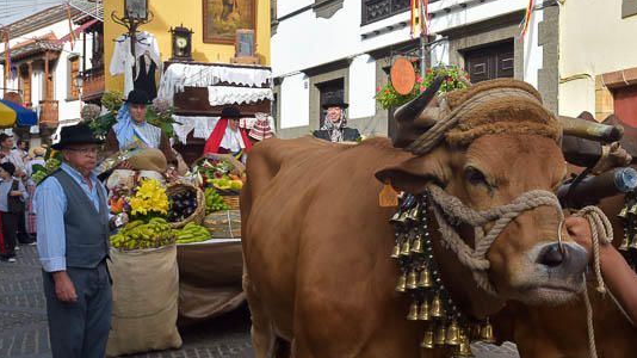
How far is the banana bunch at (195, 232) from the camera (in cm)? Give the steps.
Edge pixels: (175, 234), (209, 230)
Physical size ≈ 35.4 cm
Size in pixels = sqrt((209 - 175)^2 + (234 - 230)^2) = 34 px
Focal length ≈ 650 px
Depth = focal length * physical size / size in pixels = 650 * 35.4 / 34 = 676.8 cm
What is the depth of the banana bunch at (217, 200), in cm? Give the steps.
Edge pixels: (211, 187), (211, 213)
Physical size ≈ 28.9 cm
Size in pixels = 213 - 187 = 26 px
Depth = focal length * physical size / size in pixels = 650 * 28.9 / 26 = 722.5 cm
